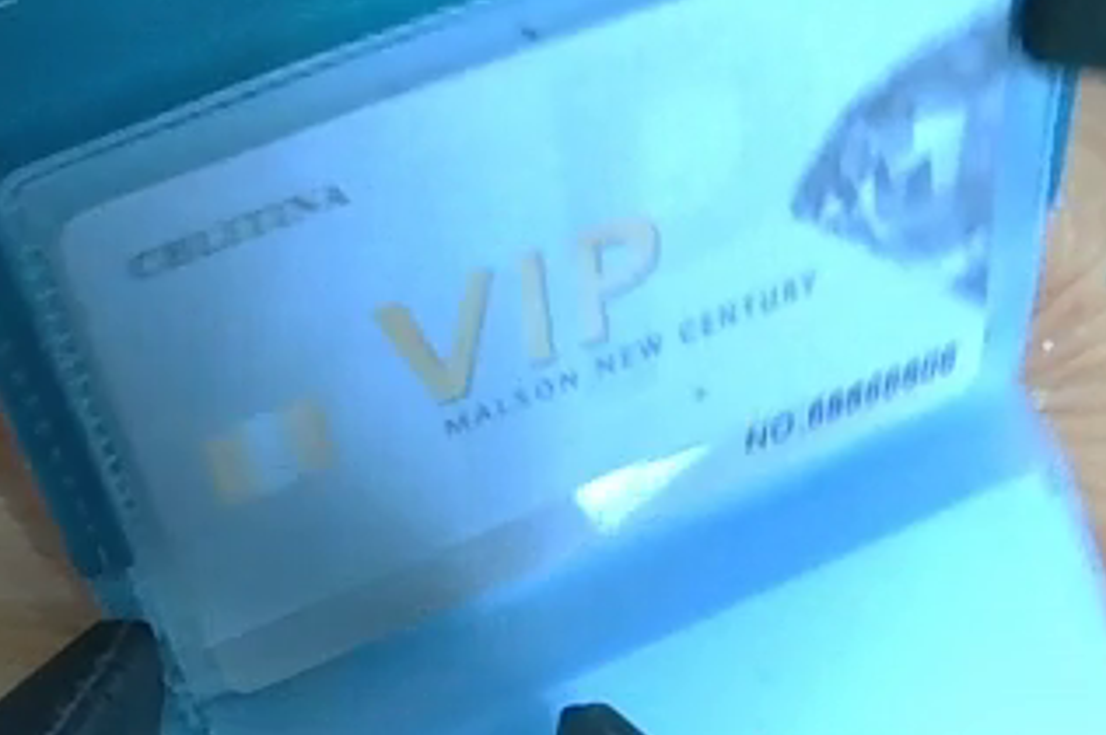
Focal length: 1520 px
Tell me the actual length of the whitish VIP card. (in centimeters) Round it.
Probably 9 cm.
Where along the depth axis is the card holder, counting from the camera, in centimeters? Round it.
The card holder sits about 12 cm away.
